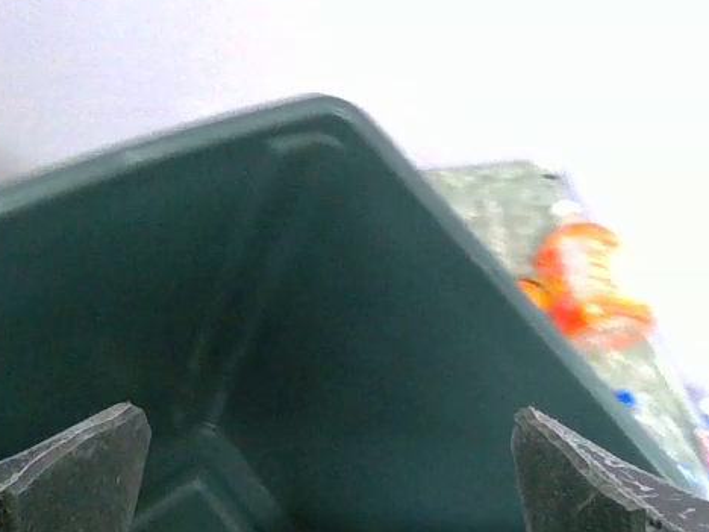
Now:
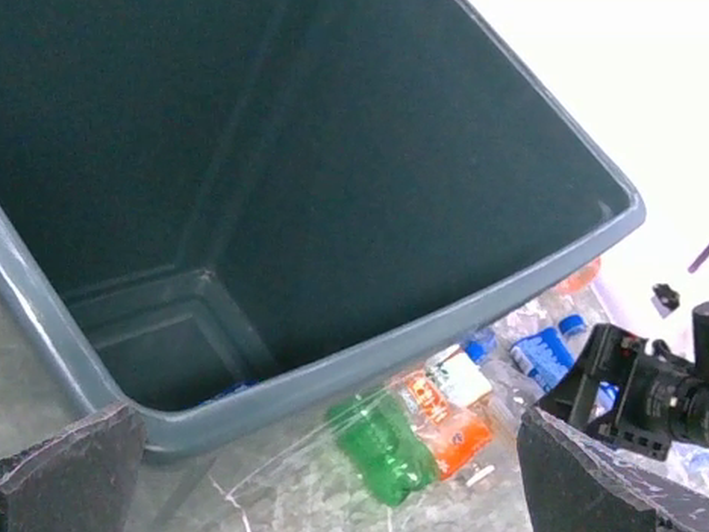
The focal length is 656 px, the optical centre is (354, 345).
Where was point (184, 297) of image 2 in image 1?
[187, 463]
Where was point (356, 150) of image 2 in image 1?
[353, 363]
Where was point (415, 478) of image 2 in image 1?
out of view
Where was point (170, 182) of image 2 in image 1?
[149, 388]
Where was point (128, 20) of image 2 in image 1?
[54, 318]
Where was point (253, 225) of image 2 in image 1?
[251, 398]
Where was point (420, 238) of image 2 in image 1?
[435, 468]
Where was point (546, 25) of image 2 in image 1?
[575, 46]
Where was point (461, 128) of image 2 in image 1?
[473, 375]
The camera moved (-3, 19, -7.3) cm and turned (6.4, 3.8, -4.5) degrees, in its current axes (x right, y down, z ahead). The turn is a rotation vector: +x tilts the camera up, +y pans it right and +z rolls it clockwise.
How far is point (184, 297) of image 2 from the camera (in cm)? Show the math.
Same point in image 1: (187, 463)
Lens distortion: small
Corrected for the turn = (187, 463) rotated by (-6.4, -3.8, 4.5) degrees = (123, 528)
Disparity in y = 528 - 297 = 231 px
Pixels from centre = 528 - 345 = 183 px
Depth = (focal length * move down - pixels from centre * move ahead) / disparity = (656 * 19 - 183 * (-7.3)) / 231 = (12464 - (-1335.9)) / 231 = 13799.9 / 231 = 59.7 cm
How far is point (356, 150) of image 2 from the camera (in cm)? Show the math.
Same point in image 1: (353, 363)
Lens distortion: small
Corrected for the turn = (353, 363) rotated by (-6.4, -3.8, 4.5) degrees = (305, 435)
Disparity in y = 435 - 150 = 285 px
Pixels from centre = 435 - 345 = 90 px
Depth = (focal length * move down - pixels from centre * move ahead) / disparity = (656 * 19 - 90 * (-7.3)) / 285 = (12464 - (-657)) / 285 = 13121 / 285 = 46.0 cm
